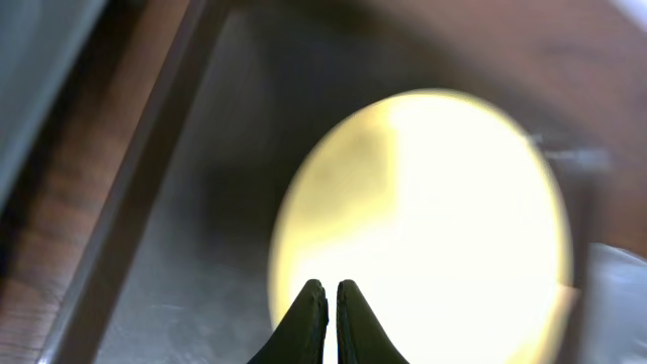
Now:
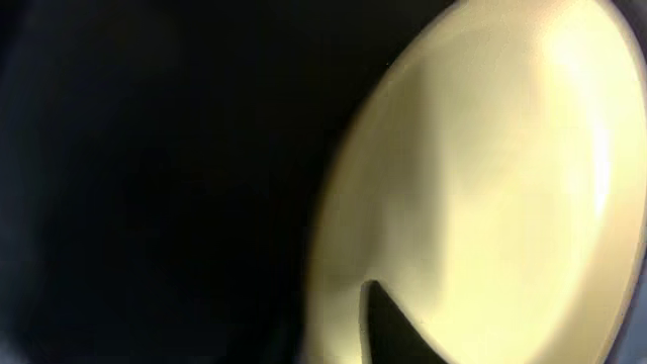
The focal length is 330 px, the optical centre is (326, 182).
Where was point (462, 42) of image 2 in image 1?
[378, 132]
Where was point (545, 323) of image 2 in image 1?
[494, 311]
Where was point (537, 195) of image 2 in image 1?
[460, 216]
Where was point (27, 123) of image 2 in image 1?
[168, 203]
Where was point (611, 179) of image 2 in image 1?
[519, 199]
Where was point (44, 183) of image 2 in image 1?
[173, 228]
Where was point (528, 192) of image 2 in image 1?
[451, 214]
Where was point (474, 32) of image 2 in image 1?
[385, 125]
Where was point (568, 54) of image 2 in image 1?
[455, 124]
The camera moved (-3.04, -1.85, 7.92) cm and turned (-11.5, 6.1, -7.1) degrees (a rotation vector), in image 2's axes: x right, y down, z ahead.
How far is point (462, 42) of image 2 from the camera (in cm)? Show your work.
In image 1: (378, 132)
Lens distortion: small
Without the rotation = (378, 132) rotated by (11.5, -6.1, 7.1) degrees = (354, 67)
Parallax in x = 354 - 462 = -108 px
Pixels from centre = 354 - 326 = 28 px
Depth = (focal length · move right - pixels from centre · move ahead) / parallax = (330 · (-3.04) - 28 · 7.92) / (-108) = (-1003.2 - 221.76) / (-108) = -1224.96 / (-108) = 11.3 cm
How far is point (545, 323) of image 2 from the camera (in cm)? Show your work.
In image 1: (494, 311)
Lens distortion: small
Without the rotation = (494, 311) rotated by (11.5, -6.1, 7.1) degrees = (432, 251)
Parallax in x = 432 - 545 = -113 px
Pixels from centre = 432 - 326 = 106 px
Depth = (focal length · move right - pixels from centre · move ahead) / parallax = (330 · (-3.04) - 106 · 7.92) / (-113) = (-1003.2 - 839.52) / (-113) = -1842.72 / (-113) = 16.3 cm
